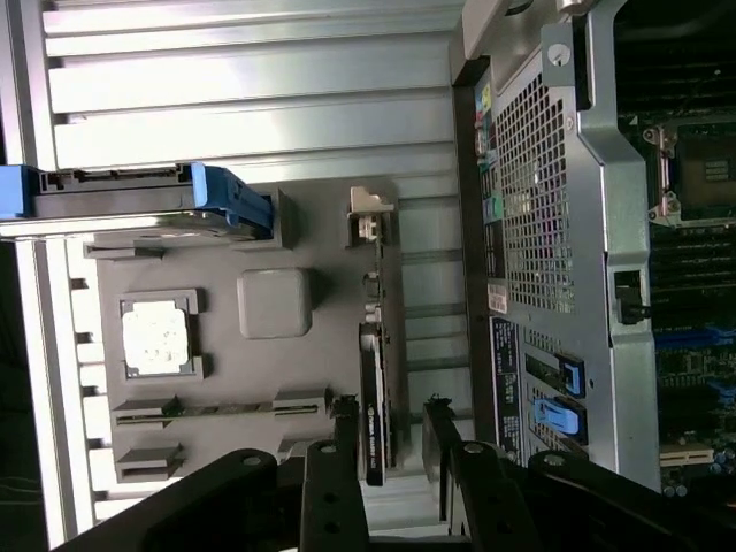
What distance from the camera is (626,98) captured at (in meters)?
0.31

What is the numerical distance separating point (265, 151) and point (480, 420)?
0.25 meters

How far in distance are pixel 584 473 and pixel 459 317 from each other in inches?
9.25

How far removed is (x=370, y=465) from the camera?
25.5 cm

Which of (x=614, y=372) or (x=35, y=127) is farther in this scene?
(x=35, y=127)

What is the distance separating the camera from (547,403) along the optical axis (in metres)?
0.21

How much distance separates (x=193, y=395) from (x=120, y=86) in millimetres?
229

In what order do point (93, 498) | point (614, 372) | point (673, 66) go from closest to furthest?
point (614, 372) → point (673, 66) → point (93, 498)

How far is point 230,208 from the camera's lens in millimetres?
186

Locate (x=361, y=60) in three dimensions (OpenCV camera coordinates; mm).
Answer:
(-4, -158, 322)

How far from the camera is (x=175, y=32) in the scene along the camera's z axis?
0.32 meters

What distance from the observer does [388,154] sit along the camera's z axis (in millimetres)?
325

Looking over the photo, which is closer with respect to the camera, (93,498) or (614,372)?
(614,372)

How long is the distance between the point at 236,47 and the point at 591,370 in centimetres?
30.9

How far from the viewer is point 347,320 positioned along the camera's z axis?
325 millimetres

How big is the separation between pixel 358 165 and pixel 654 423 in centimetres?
23.8

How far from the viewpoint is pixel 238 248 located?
0.28 metres

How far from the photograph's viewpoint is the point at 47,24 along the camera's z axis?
32.4 centimetres

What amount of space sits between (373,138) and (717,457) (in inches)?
13.09

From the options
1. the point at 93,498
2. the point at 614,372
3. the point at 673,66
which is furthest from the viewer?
the point at 93,498

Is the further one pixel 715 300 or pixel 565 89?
pixel 715 300

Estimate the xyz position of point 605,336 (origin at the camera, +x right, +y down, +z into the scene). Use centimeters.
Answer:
(8.9, 2.0, 16.8)

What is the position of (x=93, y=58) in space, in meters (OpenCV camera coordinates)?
(-0.198, -0.162, 0.324)
